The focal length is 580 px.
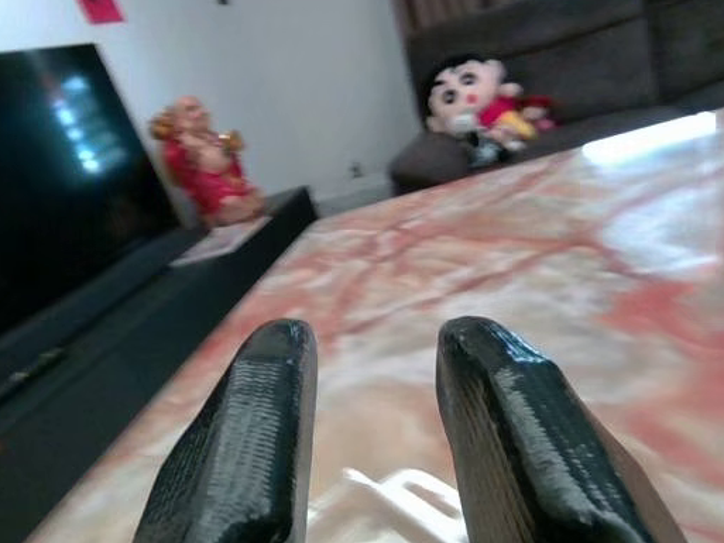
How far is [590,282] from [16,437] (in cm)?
92.1

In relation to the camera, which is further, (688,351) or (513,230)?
(513,230)

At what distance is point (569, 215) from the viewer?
1.639ft

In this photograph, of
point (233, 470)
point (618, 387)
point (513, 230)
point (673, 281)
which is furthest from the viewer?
point (513, 230)

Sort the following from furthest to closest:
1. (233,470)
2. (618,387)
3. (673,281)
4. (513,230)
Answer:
(513,230), (673,281), (618,387), (233,470)

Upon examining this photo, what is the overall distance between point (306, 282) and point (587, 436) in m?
0.54

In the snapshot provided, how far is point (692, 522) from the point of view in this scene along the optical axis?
20.1cm

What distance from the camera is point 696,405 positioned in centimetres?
25.2

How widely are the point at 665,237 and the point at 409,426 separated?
9.17 inches

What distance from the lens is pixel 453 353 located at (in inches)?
3.46

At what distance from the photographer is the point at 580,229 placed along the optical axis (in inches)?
18.22

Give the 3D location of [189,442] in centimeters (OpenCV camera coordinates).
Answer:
(-2.0, 2.0, 6.4)

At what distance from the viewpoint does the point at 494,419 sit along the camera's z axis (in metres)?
0.07

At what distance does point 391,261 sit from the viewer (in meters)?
0.55

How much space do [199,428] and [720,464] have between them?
0.23 m

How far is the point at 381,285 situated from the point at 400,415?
0.658ft

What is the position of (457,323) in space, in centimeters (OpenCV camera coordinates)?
(1.6, 0.9, 9.5)

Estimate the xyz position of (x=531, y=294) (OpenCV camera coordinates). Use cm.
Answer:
(11.5, 1.6, 39.4)

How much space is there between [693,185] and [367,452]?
35.0cm

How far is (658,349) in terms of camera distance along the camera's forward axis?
295mm

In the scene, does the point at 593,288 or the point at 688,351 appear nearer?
the point at 688,351

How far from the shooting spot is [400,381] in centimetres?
35.0

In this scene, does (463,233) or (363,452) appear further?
(463,233)
